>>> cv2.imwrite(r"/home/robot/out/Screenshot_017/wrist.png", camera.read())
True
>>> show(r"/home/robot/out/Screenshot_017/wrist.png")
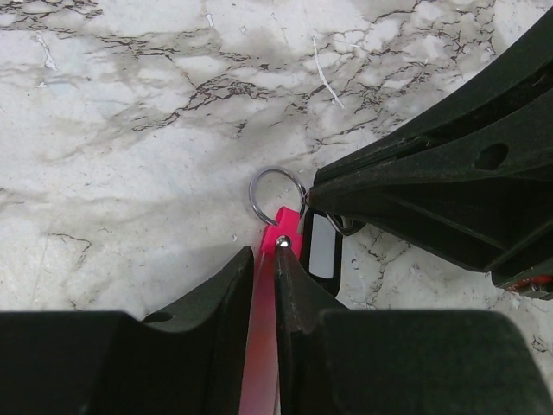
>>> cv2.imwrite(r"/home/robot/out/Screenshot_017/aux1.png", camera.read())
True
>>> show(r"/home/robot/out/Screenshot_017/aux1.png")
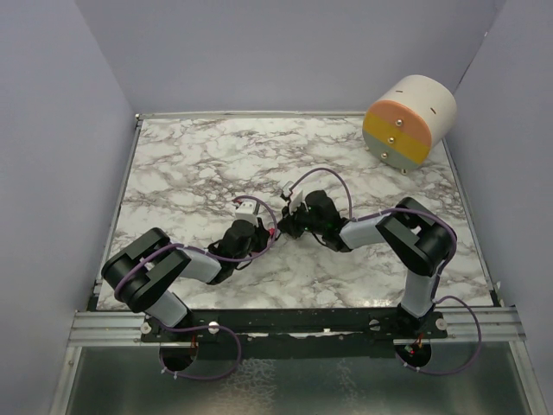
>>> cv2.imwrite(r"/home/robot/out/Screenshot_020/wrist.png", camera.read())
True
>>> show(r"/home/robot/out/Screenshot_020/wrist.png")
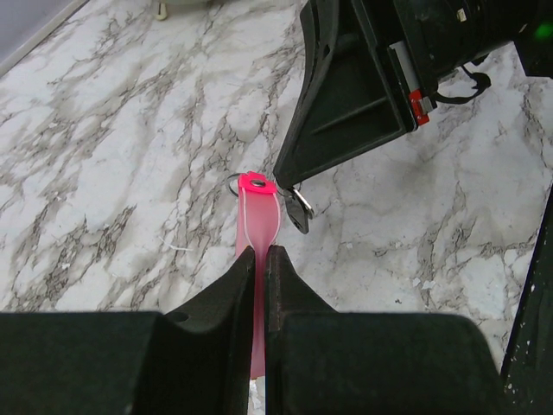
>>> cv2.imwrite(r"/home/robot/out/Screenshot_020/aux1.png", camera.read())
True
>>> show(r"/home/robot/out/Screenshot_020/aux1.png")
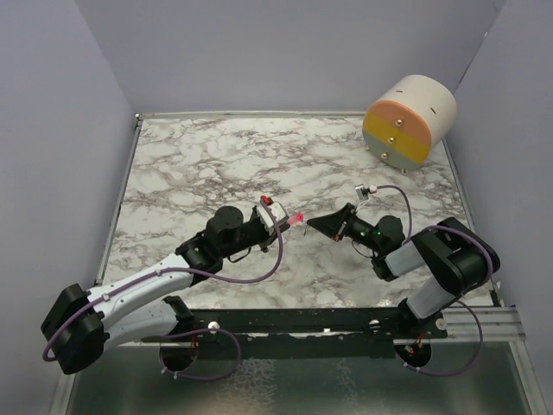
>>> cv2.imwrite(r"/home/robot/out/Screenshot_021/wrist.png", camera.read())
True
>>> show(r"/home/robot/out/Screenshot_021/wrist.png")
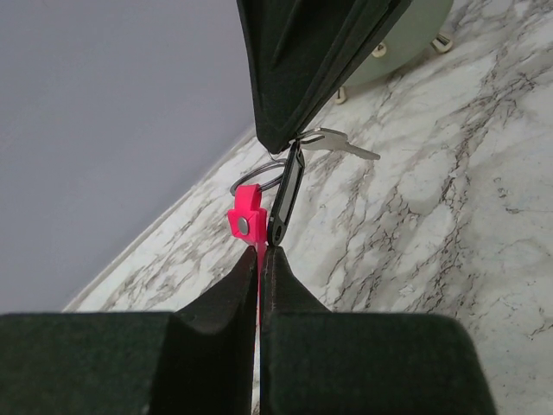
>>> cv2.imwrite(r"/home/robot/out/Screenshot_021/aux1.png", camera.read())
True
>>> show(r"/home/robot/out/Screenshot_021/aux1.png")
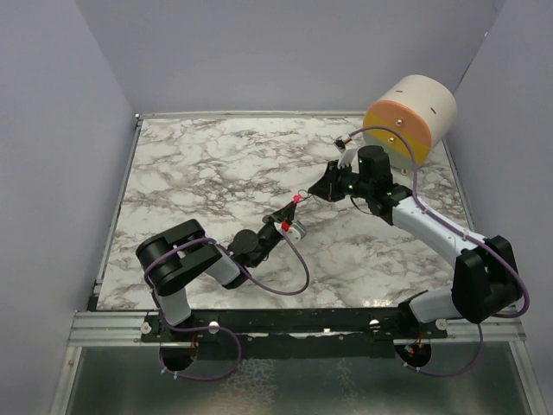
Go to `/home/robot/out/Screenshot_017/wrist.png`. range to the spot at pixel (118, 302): 13cm
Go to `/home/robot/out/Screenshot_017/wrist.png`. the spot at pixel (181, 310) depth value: 8cm
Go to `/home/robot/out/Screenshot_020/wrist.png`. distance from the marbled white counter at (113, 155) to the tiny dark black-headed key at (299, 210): 29cm
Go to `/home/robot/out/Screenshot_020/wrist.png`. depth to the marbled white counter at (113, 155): 40cm
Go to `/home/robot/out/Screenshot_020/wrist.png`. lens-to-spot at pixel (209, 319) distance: 7cm
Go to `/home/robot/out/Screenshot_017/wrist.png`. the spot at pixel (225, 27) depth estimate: 17cm
